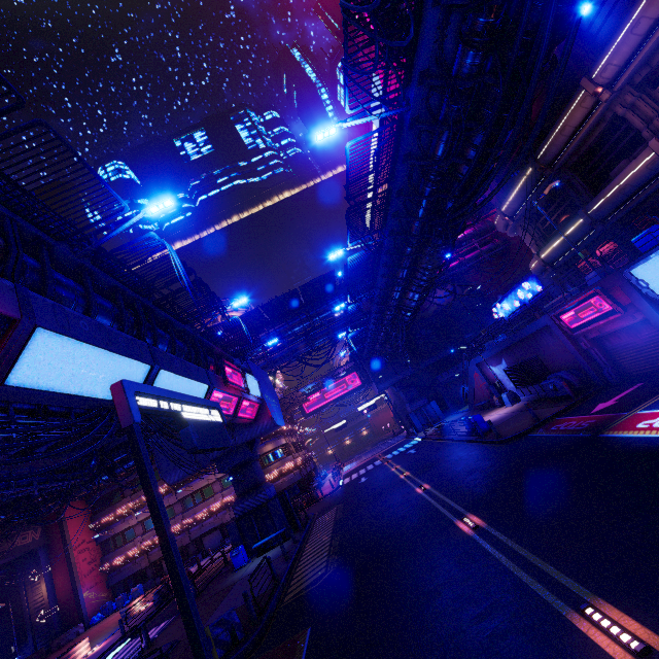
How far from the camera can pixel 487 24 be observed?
845 centimetres

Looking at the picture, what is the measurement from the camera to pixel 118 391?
21.9 ft

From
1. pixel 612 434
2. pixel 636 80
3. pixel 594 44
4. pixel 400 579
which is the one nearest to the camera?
pixel 400 579

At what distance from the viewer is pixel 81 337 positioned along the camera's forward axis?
8586 millimetres

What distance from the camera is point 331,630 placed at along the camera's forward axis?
29.9 feet

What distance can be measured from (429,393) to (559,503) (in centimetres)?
3832

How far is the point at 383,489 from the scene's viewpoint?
905 inches

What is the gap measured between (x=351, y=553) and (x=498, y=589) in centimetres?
849

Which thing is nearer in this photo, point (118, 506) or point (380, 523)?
point (380, 523)

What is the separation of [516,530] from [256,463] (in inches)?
868

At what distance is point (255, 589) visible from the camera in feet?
51.6

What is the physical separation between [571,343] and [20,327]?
76.4 ft

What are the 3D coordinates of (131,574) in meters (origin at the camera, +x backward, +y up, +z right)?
(-36.94, -27.41, -22.22)

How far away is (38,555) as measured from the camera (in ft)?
111

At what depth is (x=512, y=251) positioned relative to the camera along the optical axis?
39.1 metres

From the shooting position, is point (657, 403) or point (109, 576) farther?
point (109, 576)

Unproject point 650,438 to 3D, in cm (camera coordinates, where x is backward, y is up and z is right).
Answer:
(-998, -329, 971)

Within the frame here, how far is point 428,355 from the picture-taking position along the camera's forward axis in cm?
4766

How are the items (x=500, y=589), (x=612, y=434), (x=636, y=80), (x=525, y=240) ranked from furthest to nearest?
(x=525, y=240) → (x=636, y=80) → (x=612, y=434) → (x=500, y=589)

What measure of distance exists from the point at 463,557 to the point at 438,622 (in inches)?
93.3

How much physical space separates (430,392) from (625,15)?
39.2m

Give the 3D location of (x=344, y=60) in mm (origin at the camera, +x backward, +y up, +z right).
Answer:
(-8719, 7125, 395)

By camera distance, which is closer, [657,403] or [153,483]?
[153,483]
